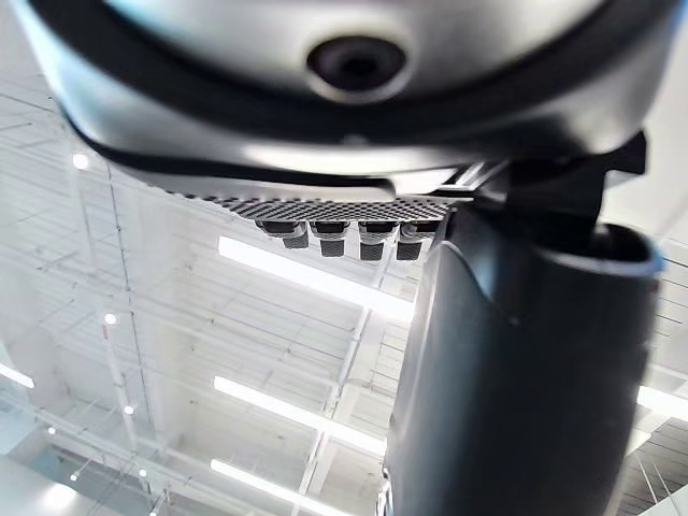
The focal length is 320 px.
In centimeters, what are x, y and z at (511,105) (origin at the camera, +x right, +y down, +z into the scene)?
(2.0, -2.2, 4.1)

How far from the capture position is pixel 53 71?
0.042m

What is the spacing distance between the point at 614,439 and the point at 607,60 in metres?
0.049

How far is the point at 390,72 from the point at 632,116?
0.034 metres

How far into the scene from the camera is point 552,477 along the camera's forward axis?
44mm

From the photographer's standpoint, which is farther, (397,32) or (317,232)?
(317,232)

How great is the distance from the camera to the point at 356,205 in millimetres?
74

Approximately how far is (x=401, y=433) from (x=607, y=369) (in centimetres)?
3.8

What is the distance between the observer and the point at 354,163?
0.159 feet

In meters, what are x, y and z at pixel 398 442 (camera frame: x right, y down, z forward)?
(0.008, 0.034, 0.065)

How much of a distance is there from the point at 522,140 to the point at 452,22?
1.8 cm

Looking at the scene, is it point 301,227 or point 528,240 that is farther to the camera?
point 301,227

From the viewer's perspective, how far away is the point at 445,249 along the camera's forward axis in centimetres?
5.9

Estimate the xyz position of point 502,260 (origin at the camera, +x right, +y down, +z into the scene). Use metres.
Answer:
(0.021, -0.002, 0.046)

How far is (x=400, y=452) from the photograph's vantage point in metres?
0.063

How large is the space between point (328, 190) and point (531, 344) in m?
0.043

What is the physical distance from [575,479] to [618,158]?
0.157 feet

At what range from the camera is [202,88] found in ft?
0.137

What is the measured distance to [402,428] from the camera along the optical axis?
64mm

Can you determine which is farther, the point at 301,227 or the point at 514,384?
the point at 301,227

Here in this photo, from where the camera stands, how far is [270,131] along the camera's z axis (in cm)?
4.4
